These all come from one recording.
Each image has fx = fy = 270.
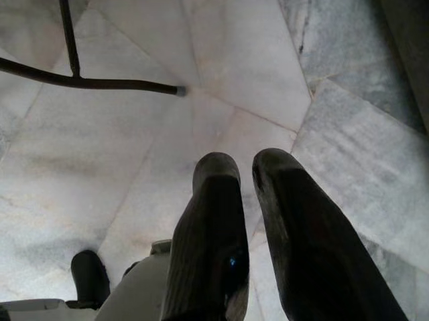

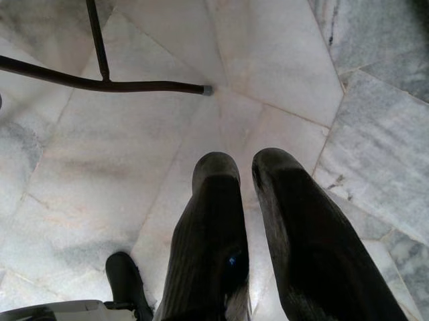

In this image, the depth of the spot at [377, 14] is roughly 67.2 centimetres.
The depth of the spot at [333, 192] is 64.4 centimetres.
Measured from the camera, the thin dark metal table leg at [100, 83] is 53.9 centimetres away.
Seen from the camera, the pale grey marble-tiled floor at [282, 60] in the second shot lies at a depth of 67.9 centimetres.
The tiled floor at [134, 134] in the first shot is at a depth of 67.7 centimetres.
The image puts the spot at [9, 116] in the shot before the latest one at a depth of 68.4 centimetres.
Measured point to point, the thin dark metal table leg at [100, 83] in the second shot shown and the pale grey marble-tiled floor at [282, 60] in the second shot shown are 43.3 centimetres apart.
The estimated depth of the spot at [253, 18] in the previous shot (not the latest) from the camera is 71.1 centimetres.
